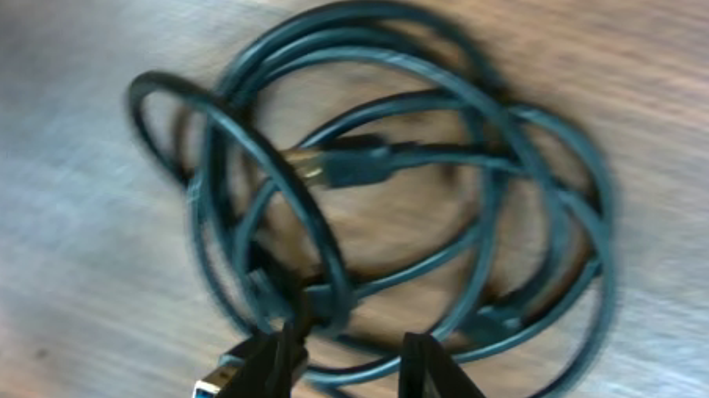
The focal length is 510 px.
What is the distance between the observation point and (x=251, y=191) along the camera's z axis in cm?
17.8

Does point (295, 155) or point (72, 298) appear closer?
point (295, 155)

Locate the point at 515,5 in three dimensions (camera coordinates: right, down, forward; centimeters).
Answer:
(4.4, -5.3, 13.6)

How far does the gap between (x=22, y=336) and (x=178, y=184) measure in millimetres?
131

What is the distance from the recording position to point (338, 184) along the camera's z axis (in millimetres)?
165

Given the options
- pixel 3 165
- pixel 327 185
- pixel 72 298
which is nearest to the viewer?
pixel 327 185

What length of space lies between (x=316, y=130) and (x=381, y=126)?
0.070 ft

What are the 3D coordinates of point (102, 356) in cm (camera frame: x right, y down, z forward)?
(-11.5, 7.2, 23.5)

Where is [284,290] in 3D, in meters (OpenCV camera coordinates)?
(-0.025, 0.033, 0.186)

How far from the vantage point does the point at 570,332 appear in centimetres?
17.8

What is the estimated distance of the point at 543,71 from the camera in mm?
142

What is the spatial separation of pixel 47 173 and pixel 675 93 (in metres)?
0.216

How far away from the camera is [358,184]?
163 millimetres

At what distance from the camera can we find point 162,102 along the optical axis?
171 millimetres

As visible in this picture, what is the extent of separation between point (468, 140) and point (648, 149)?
0.051m

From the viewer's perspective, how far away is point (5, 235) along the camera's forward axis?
0.704 feet

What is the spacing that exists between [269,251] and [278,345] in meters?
0.104

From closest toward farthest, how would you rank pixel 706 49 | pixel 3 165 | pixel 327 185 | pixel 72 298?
1. pixel 706 49
2. pixel 327 185
3. pixel 3 165
4. pixel 72 298

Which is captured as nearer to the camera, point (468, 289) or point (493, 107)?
point (493, 107)

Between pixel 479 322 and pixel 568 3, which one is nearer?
pixel 568 3

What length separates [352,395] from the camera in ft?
0.695

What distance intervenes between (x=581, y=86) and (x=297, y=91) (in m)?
0.084

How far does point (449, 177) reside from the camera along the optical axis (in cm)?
16.2
